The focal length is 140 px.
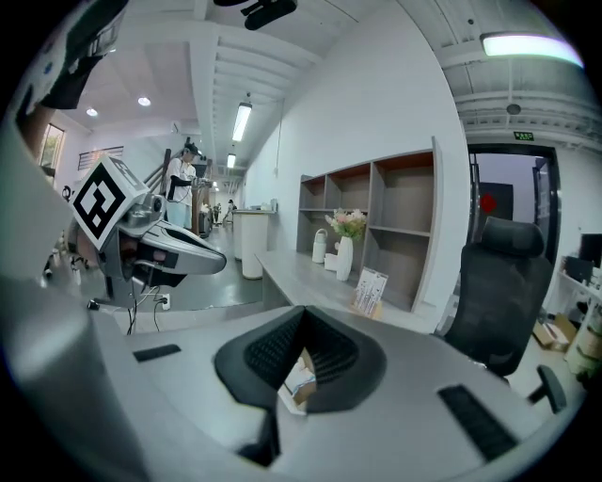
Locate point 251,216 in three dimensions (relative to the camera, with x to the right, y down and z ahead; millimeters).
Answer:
(-536, -218, 1391)

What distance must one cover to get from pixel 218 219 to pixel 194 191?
229.9 cm

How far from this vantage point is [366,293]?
41.7 centimetres

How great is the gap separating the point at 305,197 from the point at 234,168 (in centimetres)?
418.5

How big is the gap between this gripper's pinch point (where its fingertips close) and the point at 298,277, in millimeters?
580

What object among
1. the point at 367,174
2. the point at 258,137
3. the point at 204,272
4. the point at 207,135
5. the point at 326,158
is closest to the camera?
the point at 204,272

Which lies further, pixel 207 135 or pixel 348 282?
pixel 207 135

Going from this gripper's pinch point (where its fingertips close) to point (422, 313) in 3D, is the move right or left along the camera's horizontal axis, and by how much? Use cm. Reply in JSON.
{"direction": "right", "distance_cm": 42.1}

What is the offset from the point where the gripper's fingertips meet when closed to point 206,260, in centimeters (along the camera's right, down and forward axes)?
(-10.8, -2.7, 4.0)

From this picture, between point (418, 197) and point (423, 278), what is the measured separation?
1.046ft

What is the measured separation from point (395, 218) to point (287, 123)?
6.148 ft

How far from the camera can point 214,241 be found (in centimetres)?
311.6

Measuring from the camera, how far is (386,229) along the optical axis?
1.603ft

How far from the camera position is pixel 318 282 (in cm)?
61.9

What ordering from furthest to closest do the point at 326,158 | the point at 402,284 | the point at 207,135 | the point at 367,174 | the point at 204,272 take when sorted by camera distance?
the point at 207,135 → the point at 326,158 → the point at 367,174 → the point at 402,284 → the point at 204,272

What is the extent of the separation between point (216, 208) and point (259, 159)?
238.7 cm

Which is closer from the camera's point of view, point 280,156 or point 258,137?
point 280,156

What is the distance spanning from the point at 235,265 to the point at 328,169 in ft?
5.44

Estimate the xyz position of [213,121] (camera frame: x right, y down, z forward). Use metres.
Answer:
(-1.857, -2.401, 2.135)

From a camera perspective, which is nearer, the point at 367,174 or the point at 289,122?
the point at 367,174

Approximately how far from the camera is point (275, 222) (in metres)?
1.90

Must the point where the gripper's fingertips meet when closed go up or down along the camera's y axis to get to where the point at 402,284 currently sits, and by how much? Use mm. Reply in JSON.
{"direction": "down", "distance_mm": 151}

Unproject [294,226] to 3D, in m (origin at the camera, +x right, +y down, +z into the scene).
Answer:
(-0.092, -0.120, 1.421)

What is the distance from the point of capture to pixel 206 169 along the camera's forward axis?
3.59 metres

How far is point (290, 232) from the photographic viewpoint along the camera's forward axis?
151.5 centimetres

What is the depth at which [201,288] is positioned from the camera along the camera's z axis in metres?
1.15

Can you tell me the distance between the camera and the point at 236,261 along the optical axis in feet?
6.57
